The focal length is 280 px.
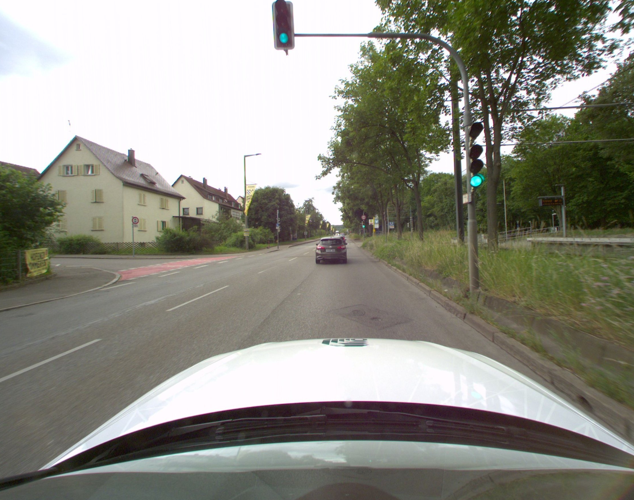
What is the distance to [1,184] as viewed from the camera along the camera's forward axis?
34.2 ft

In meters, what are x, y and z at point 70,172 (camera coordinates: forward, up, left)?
(30.84, 8.13, 25.50)

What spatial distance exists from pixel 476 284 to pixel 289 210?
44917 millimetres

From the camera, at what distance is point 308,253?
1005 inches

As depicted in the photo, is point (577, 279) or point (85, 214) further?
point (85, 214)

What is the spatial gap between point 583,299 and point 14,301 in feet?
41.4

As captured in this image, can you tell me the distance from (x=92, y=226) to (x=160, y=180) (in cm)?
1159

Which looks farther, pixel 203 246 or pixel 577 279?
pixel 203 246

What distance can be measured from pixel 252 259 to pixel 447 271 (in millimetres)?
17096

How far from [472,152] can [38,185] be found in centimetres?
1518

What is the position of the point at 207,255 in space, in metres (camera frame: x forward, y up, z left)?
(26.82, -0.41, 10.07)

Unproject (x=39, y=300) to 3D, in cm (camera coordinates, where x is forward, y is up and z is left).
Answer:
(875, -138, 787)

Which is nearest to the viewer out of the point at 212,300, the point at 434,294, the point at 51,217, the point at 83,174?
the point at 434,294

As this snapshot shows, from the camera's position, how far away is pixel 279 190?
162 feet

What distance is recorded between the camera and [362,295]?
23.2 feet

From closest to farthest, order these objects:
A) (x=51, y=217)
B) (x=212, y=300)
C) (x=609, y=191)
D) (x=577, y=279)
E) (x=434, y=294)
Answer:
(x=577, y=279), (x=434, y=294), (x=212, y=300), (x=51, y=217), (x=609, y=191)

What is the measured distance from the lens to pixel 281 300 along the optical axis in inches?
270

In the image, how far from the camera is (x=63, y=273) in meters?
14.3

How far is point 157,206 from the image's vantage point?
3554cm

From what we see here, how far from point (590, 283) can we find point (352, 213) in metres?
51.7

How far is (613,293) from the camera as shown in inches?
112

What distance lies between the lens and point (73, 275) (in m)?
13.3

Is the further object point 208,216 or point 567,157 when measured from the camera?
point 208,216
